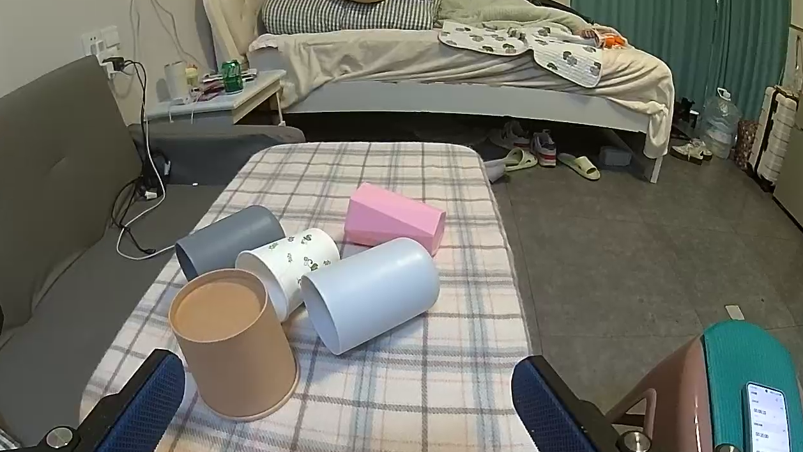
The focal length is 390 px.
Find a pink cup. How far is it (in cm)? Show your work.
Position in the image: (393, 219)
Opposite edges: (347, 211), (443, 231)
Size in pixels = sqrt((443 - 347)^2 + (231 - 211)^2) = 98 px
Physical size: about 10.3 cm
Distance from the camera = focal length * physical size / size in pixels = 390 * 10.3 / 98 = 41.0 cm
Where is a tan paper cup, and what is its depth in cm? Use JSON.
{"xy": [234, 344], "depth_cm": 23.8}
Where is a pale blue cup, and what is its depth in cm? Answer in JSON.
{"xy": [372, 295], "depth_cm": 30.0}
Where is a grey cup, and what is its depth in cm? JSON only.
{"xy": [229, 240], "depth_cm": 36.9}
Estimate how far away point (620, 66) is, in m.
1.28
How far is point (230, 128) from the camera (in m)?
1.04
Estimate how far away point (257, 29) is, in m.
1.72
